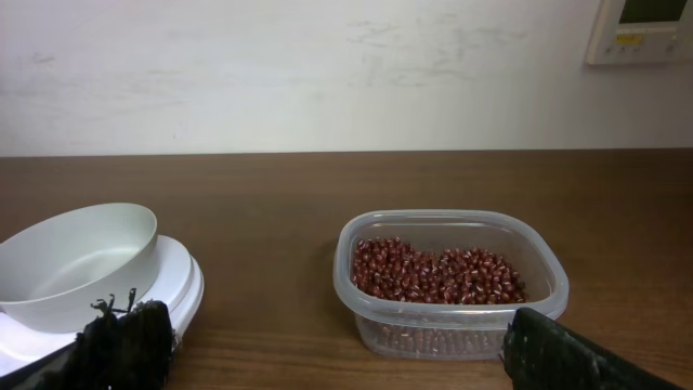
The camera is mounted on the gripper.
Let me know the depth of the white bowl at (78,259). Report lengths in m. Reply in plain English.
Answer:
From the viewpoint of this photo, the white bowl at (78,259) is 0.316 m away.
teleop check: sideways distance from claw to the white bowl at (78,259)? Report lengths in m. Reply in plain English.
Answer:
The left/right gap between the gripper fingers and the white bowl at (78,259) measures 0.242 m left.
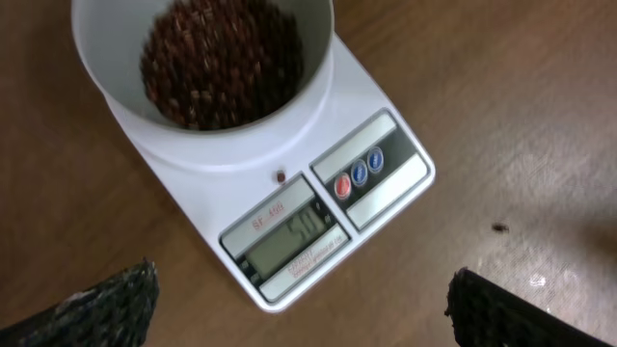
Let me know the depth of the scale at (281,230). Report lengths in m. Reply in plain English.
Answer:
From the viewpoint of this photo, the scale at (281,230) is 0.201 m away.
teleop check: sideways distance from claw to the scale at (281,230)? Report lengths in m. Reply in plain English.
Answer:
The left/right gap between the gripper fingers and the scale at (281,230) measures 0.017 m left.
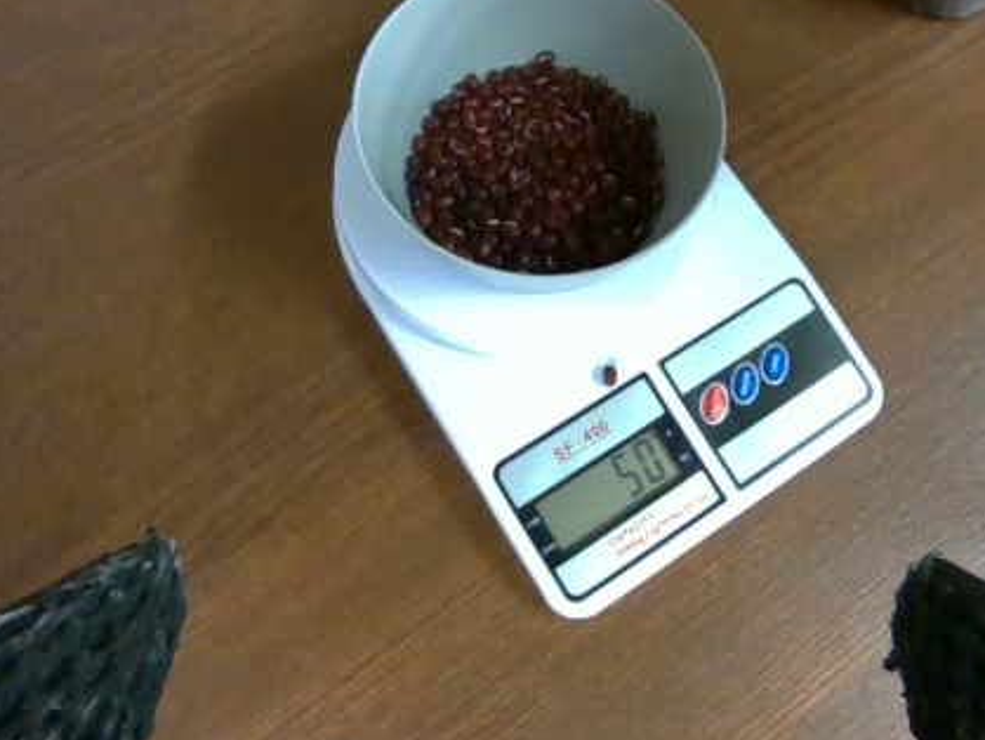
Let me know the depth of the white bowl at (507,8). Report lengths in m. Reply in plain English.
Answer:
From the viewpoint of this photo, the white bowl at (507,8) is 0.275 m away.
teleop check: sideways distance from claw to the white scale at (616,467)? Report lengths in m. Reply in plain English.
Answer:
The left/right gap between the gripper fingers and the white scale at (616,467) measures 0.024 m right.
